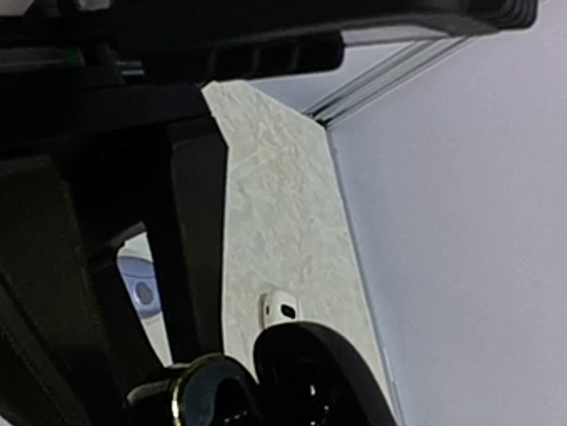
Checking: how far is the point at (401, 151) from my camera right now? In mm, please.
772 millimetres.
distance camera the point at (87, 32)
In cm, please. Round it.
10 centimetres.
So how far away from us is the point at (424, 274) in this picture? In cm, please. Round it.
70 centimetres.
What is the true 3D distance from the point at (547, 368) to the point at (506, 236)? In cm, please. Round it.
17 centimetres.
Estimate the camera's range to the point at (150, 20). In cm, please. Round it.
7 centimetres.
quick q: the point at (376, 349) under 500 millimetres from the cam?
No.
